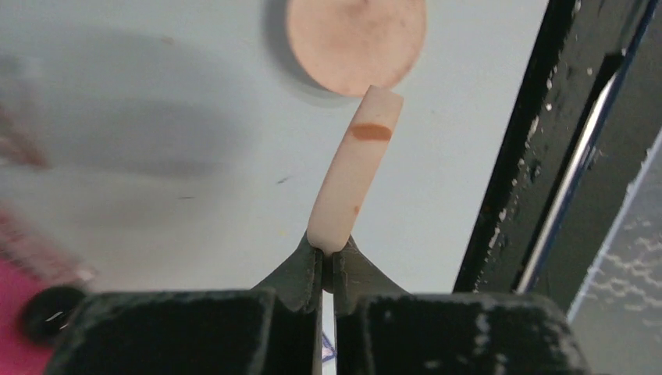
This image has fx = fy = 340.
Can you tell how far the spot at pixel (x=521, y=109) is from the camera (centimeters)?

Around 26 cm

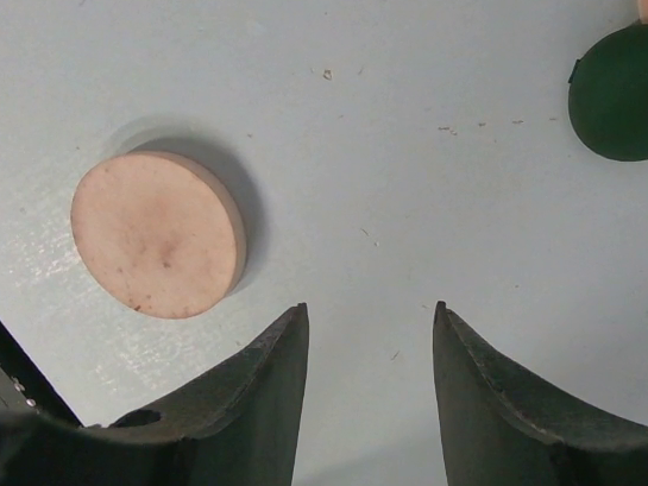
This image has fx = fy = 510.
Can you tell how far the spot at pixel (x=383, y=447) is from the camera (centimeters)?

Around 29 cm

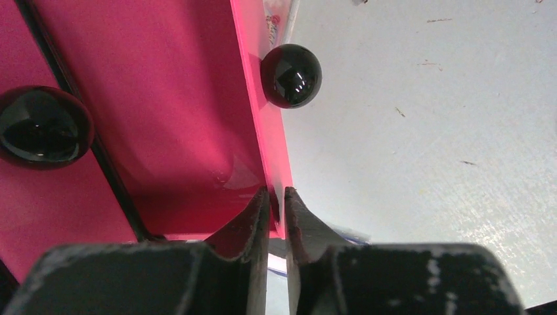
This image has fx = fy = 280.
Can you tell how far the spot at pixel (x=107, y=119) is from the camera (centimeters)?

Around 19 cm

